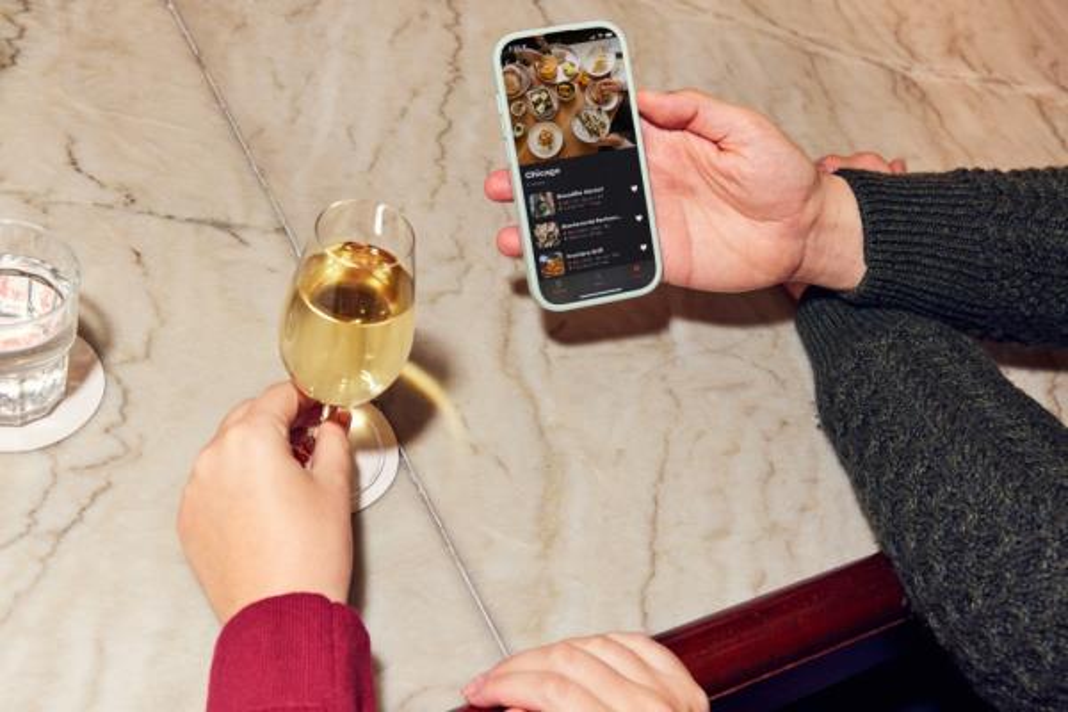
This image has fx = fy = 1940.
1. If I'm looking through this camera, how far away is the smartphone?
39 in
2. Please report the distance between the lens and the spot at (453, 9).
45 in
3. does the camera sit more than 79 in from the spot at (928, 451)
no
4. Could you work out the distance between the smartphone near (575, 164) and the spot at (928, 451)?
9 in
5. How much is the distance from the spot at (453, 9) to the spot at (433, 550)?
14 in
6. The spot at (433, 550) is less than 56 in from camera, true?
yes
